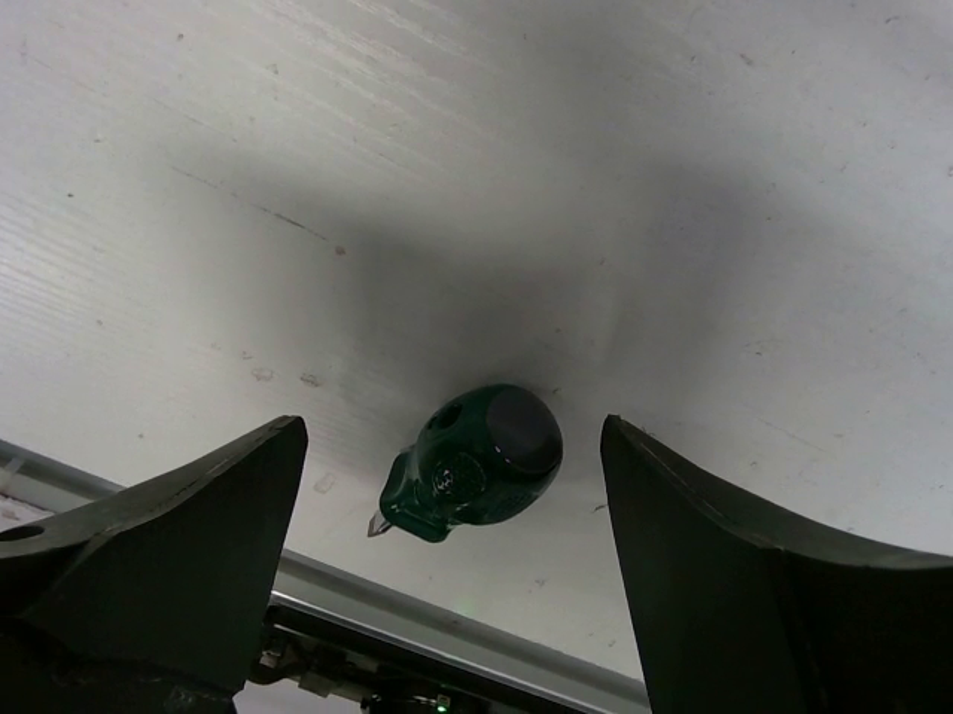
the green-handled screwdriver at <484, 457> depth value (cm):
13.8
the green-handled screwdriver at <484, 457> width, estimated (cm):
3.1
